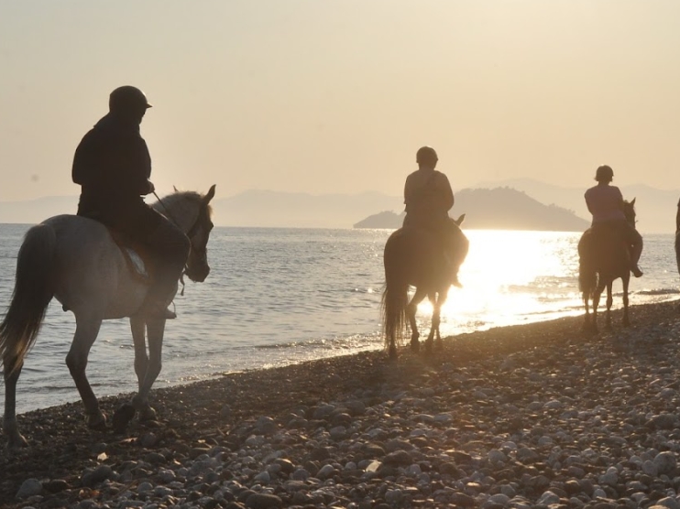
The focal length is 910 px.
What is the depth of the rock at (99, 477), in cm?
702.0
